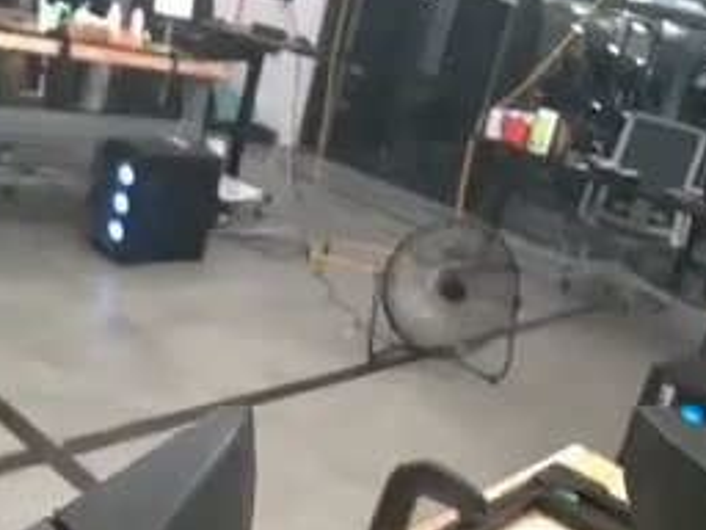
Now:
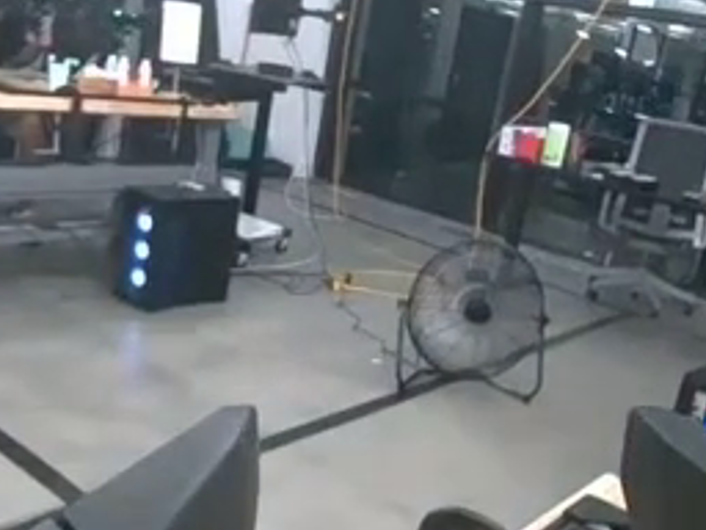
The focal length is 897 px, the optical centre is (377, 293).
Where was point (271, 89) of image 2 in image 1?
[263, 51]
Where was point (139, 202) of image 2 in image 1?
[121, 155]
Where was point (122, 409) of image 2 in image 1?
[90, 360]
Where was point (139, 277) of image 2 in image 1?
[116, 230]
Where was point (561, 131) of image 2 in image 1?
[549, 118]
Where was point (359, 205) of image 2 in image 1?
[342, 178]
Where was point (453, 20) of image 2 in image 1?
[451, 2]
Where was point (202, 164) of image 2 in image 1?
[188, 121]
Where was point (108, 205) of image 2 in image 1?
[90, 155]
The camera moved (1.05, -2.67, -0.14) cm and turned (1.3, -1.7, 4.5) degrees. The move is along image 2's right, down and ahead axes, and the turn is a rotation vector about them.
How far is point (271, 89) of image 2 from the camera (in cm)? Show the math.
In image 1: (263, 51)
Lens distortion: small
Without the rotation = (263, 51) rotated by (-1.3, 1.7, -4.5) degrees = (273, 82)
Disparity in y = 82 − 89 = -7 px, too small to triangulate
Depth ≈ 398.8 cm
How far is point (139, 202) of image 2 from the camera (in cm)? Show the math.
In image 1: (121, 155)
Lens distortion: small
Without the rotation = (121, 155) rotated by (-1.3, 1.7, -4.5) degrees = (141, 196)
Disparity in y = 196 − 202 = -6 px, too small to triangulate
Depth ≈ 356.4 cm
